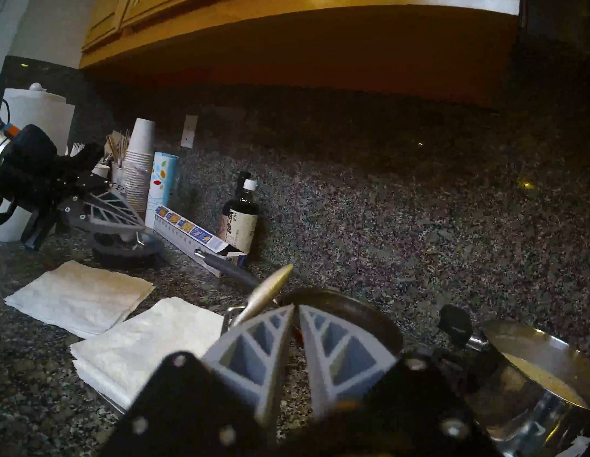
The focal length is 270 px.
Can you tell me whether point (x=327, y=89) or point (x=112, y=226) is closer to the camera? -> Checking point (x=327, y=89) against point (x=112, y=226), the one with less depth is point (x=112, y=226).
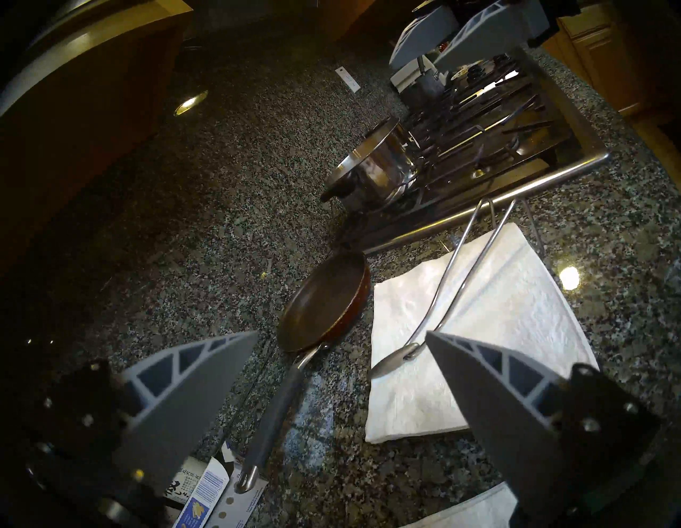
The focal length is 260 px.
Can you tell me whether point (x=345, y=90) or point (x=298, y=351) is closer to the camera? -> Checking point (x=345, y=90) against point (x=298, y=351), the one with less depth is point (x=298, y=351).
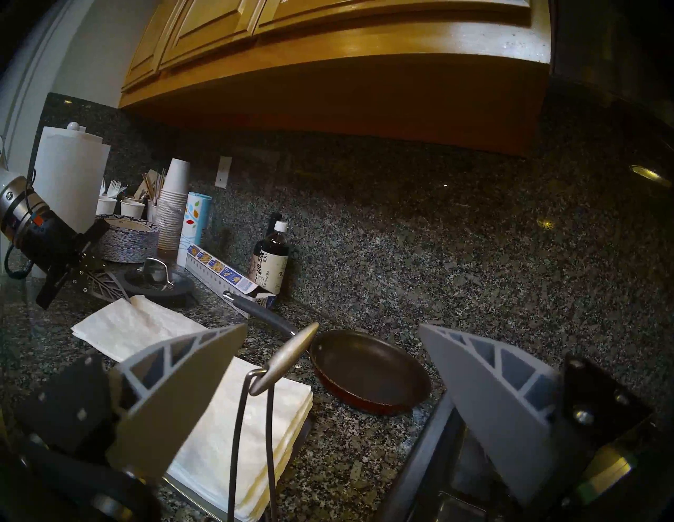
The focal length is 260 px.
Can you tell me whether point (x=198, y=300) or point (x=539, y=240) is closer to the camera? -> Checking point (x=198, y=300) against point (x=539, y=240), the one with less depth is point (x=539, y=240).
